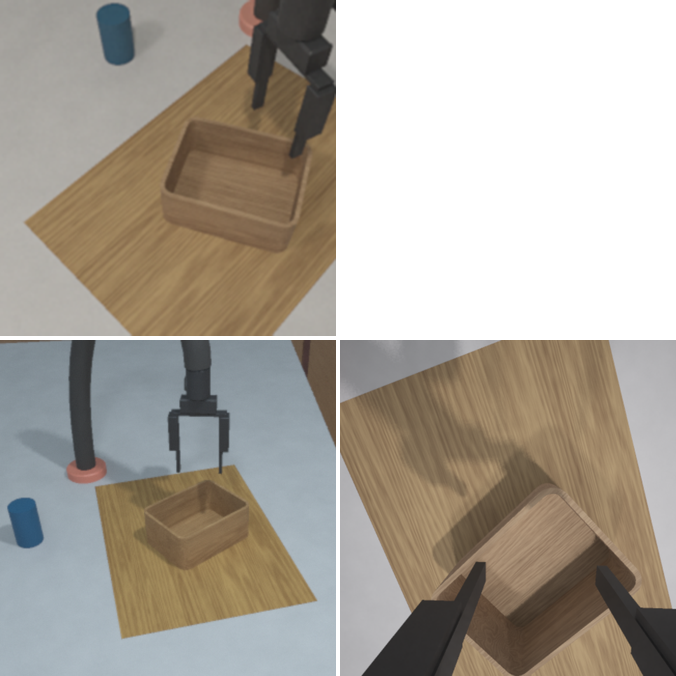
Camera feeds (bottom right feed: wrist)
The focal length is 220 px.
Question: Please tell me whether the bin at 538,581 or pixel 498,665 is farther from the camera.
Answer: the bin at 538,581

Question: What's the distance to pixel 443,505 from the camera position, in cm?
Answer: around 26 cm

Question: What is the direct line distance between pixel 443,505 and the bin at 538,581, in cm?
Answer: around 15 cm

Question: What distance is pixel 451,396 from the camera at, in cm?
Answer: around 24 cm

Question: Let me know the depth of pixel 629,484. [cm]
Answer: around 24 cm

